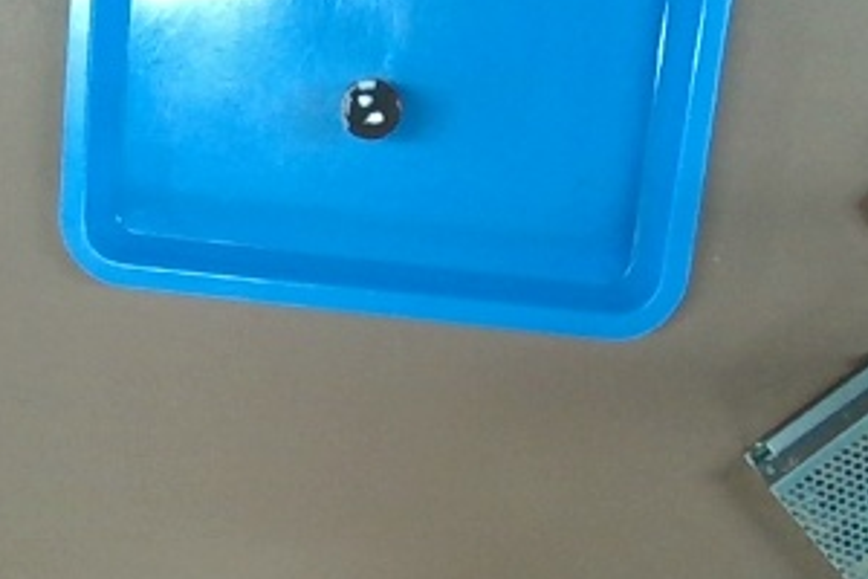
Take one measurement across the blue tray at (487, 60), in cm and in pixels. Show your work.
Real size ≈ 33.0 cm
Opposite edges: (74, 19), (716, 83)
Size in the image = sqrt((716 - 74)^2 + (83 - 19)^2) = 645 px
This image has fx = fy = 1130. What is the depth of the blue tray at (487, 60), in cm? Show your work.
Depth = focal length * real size / size in the image = 1130 * 33.0 / 645 = 57.8 cm
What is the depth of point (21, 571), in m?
0.670
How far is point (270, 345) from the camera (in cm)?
63.5
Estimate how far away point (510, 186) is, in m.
0.610
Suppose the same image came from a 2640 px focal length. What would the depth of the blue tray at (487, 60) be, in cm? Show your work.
Depth = focal length * real size / size in the image = 2640 * 33.0 / 645 = 135.1 cm
